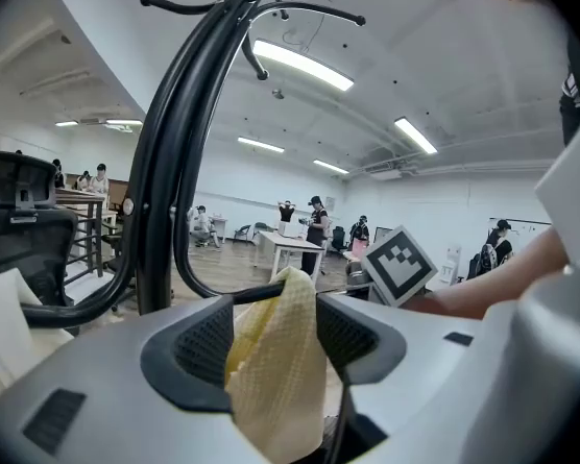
So is the coat stand at pixel x=165, y=186 further from the camera than 0.054 m, would you say? Answer yes or no. Yes
depth from camera for the surface at x=231, y=211 4.81 m
Which is nearest the camera out of the surface at x=249, y=148 and the surface at x=203, y=87? The surface at x=203, y=87
Let me know the depth of the surface at x=256, y=284. 2.38 m
